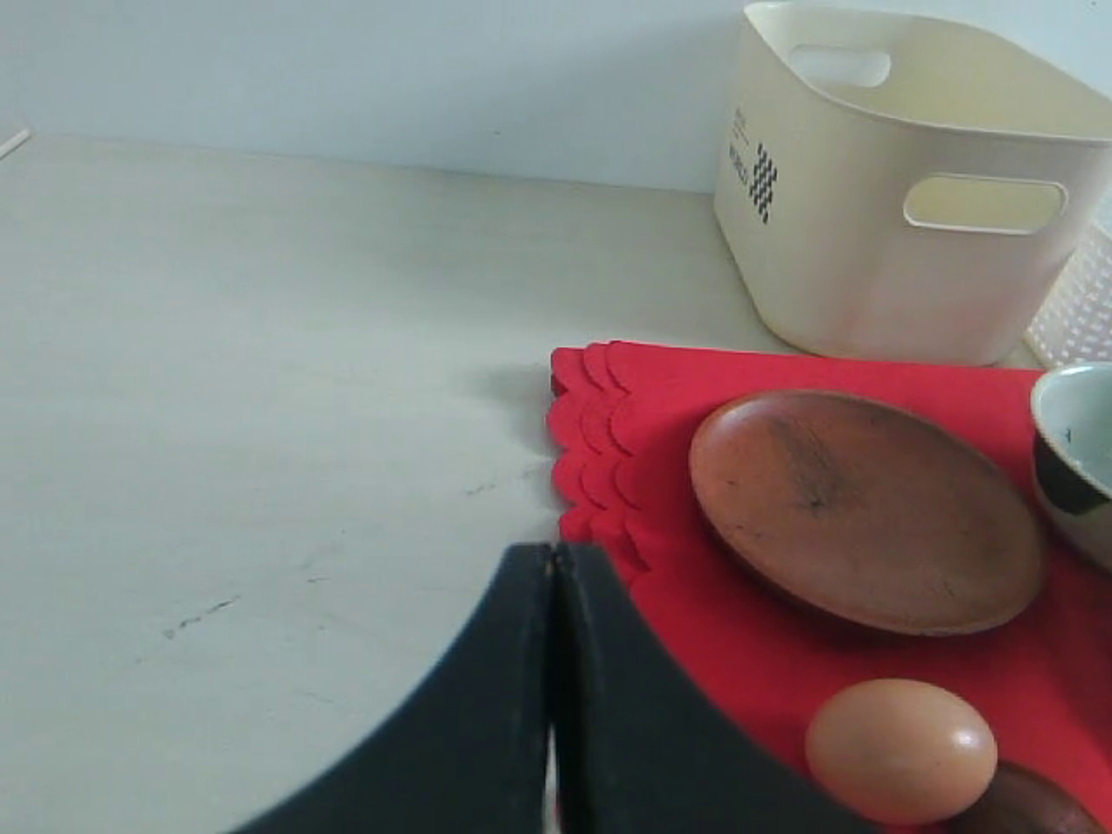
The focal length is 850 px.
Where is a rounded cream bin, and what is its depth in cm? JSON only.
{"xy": [916, 169], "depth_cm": 40.7}
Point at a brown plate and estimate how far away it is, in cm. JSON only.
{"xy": [874, 516], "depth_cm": 37.1}
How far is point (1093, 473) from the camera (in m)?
0.404
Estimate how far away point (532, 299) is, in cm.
51.4
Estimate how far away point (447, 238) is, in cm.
56.6
